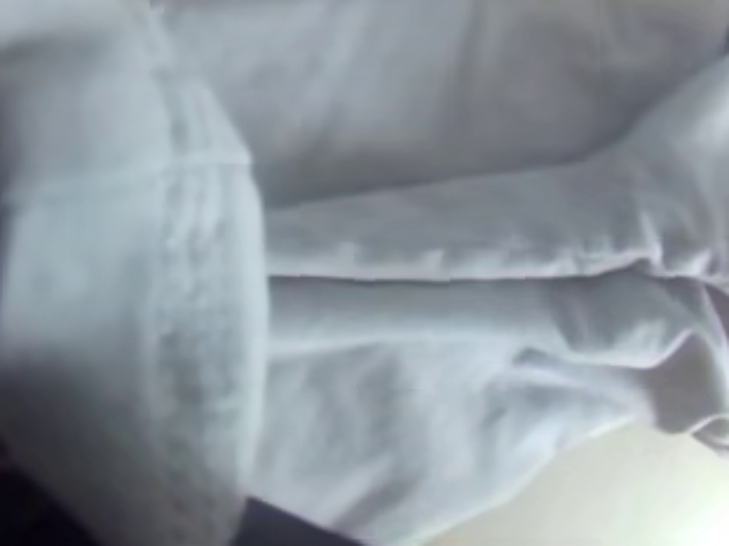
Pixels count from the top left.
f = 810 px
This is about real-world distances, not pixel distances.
Point (357,181) lies at a distance from point (535,43) of about 98 millimetres.
The real-world distance between point (720,415) and point (563,36) is approximately 160 millimetres.
Along the camera's viewing axis, point (277,202) is 236 millimetres out.
From the viewpoint of this photo, point (535,43) is 293 millimetres away.
